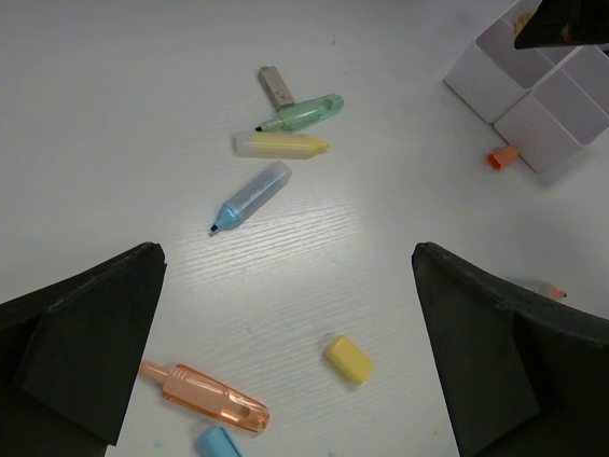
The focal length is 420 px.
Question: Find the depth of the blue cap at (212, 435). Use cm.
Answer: 31.4 cm

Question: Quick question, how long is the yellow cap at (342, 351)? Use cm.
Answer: 4.4 cm

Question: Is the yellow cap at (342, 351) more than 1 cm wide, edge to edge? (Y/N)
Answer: Y

